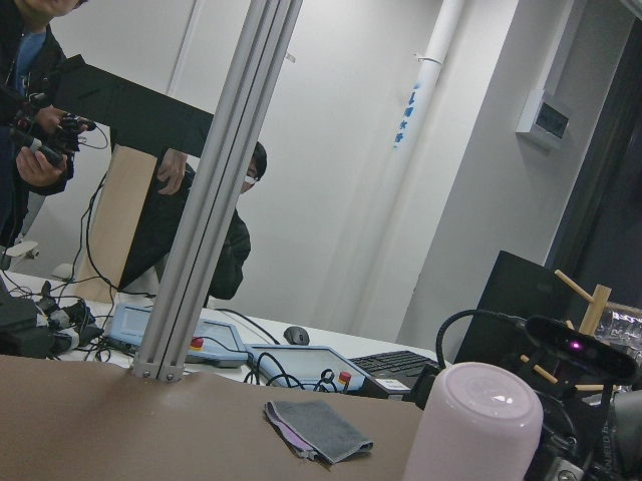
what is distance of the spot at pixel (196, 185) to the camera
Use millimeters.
633
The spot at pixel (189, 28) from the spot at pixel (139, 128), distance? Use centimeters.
148.2
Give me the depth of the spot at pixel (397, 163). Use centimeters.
274.9
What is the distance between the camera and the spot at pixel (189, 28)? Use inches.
92.9
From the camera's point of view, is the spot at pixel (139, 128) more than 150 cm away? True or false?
False
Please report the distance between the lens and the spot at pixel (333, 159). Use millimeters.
2804
